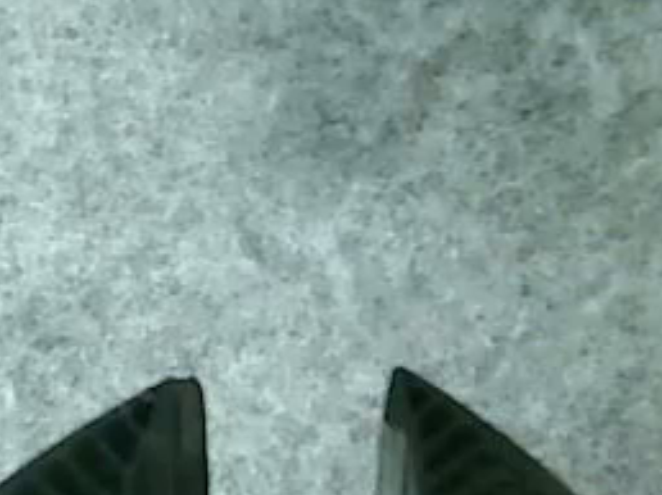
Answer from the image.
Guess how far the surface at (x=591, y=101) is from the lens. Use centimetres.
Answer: Roughly 15.0cm.
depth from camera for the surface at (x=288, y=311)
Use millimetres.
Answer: Roughly 159mm.
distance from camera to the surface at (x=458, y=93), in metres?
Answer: Roughly 0.148m.
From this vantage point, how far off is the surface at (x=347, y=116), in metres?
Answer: Roughly 0.148m.
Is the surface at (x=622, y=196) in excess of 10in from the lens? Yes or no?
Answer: No.
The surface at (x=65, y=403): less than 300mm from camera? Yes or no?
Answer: Yes.
